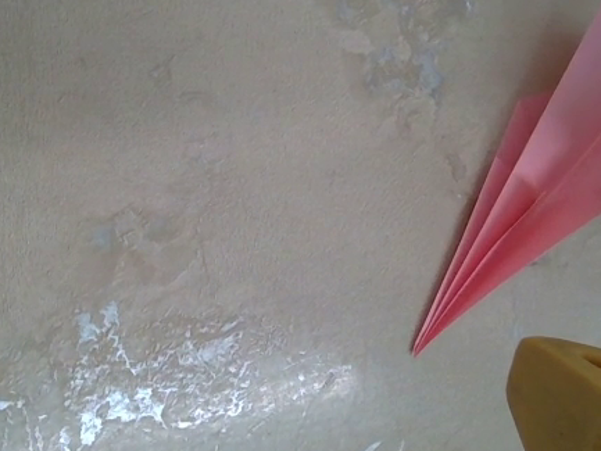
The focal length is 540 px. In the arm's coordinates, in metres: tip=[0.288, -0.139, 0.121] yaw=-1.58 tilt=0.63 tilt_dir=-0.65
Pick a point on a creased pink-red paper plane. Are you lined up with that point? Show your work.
Creased pink-red paper plane: pixel (546, 186)
Going straight down, the gripper lands at: (115, 275)
Offset right in the picture ≈ 0.210 m
Offset up in the picture ≈ 0.033 m
Picture right, in the arm's axes = (cos(yaw), sin(yaw)) = (cos(-1.58), sin(-1.58)) = (-0.009, -1.000)
Picture up, in the arm's axes = (-sin(yaw), cos(yaw)) = (1.000, -0.009)
Move = offset right · picture right + offset up · picture up = 0.210 · (-0.009, -1.000) + 0.033 · (1.000, -0.009) = (0.031, -0.210) m
Target = tip + move = (0.288, -0.139) + (0.031, -0.210) = (0.319, -0.349) m
Length of the move = √(0.031² + (-0.210)²) = 0.212 m
Lined up (within 0.02 m)? 0.212 ≥ 0.02, so no
